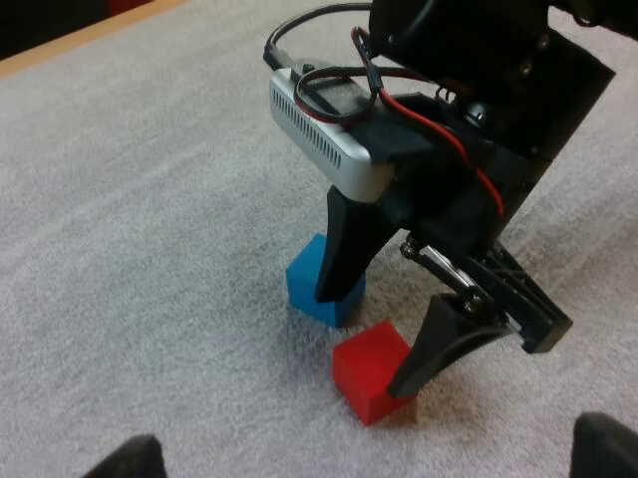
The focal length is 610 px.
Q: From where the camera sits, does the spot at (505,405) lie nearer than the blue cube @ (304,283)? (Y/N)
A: Y
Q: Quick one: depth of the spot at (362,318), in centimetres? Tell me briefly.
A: Looking through the camera, the spot at (362,318) is about 40 centimetres away.
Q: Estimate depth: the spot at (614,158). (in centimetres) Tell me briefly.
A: Relative to the camera, the spot at (614,158) sits at a depth of 47 centimetres.
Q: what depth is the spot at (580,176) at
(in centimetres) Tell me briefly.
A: The spot at (580,176) lies at roughly 46 centimetres from the camera.
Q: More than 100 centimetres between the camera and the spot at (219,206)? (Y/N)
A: N
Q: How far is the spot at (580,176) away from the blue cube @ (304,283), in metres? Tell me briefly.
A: The distance separating the spot at (580,176) and the blue cube @ (304,283) is roughly 0.23 metres.
